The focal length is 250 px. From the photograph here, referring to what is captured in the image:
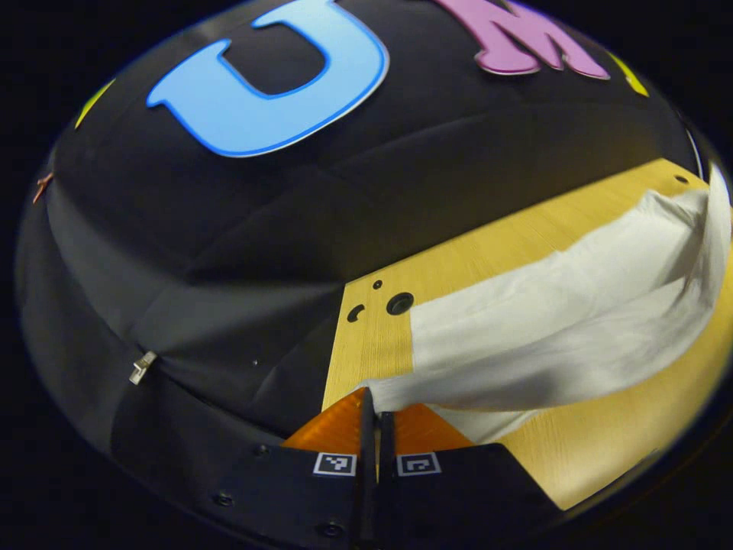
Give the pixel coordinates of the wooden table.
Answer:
[608,451]

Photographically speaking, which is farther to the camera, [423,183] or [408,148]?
[423,183]

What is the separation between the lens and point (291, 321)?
1.817 feet

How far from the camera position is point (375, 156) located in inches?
12.00

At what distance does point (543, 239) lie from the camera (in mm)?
343

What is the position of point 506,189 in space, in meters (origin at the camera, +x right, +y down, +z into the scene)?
(0.250, -0.177, 0.364)

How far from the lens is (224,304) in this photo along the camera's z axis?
472 millimetres

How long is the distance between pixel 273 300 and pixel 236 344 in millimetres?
157

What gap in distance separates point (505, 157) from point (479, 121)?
0.09 meters

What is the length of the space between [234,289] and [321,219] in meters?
0.27

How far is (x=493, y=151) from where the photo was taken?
297 mm

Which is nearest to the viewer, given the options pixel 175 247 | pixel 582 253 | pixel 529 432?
pixel 529 432

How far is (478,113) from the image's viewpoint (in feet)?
0.80

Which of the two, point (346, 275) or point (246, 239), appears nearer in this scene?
point (246, 239)

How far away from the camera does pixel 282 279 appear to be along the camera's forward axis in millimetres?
510

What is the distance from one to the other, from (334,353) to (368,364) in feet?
0.27

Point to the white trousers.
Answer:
[562, 328]

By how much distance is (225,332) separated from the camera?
0.48 meters

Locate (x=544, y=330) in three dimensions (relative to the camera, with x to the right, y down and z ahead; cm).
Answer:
(20.9, 7.4, 22.6)
